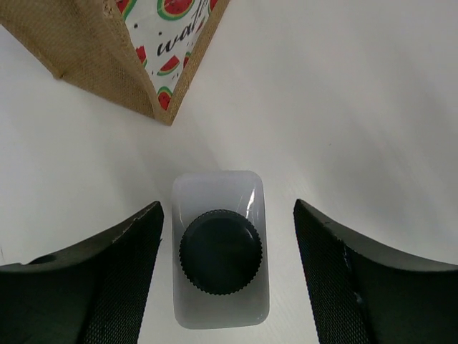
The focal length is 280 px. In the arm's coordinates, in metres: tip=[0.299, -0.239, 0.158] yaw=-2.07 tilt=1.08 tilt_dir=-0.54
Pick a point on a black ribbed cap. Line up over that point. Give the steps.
Black ribbed cap: at (220, 247)
Going straight down, the gripper lands at: (228, 207)
Gap right in the image ≈ -0.005 m
Gap up in the image ≈ -0.020 m
Image right, in the arm's axes = (cos(yaw), sin(yaw)) = (cos(-2.07), sin(-2.07)) = (-0.479, -0.878)
Image up, in the arm's axes = (-sin(yaw), cos(yaw)) = (0.878, -0.479)
Move = gap right · image right + gap up · image up = -0.005 · (-0.479, -0.878) + (-0.020) · (0.878, -0.479) = (-0.015, 0.014) m
Goal = tip + move = (0.299, -0.239) + (-0.015, 0.014) = (0.284, -0.225) m
Length of the move = √((-0.015)² + 0.014²) = 0.021 m
Already lined up (within 0.02 m)? 0.021 ≥ 0.02, so no
